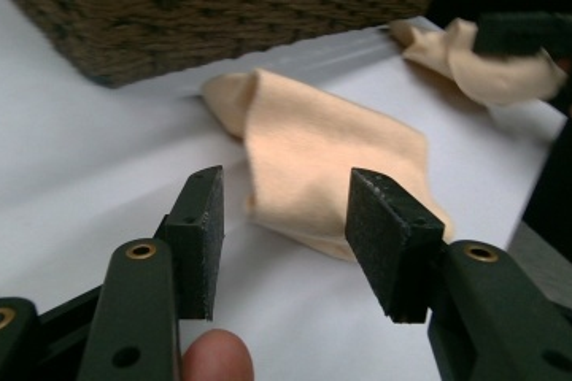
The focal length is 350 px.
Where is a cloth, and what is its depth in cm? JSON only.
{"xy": [496, 80], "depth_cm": 23.5}
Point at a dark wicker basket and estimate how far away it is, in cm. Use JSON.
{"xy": [129, 40], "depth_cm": 14.1}
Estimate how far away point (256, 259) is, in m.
0.124
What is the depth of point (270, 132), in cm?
10.5
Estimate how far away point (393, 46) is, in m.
0.298
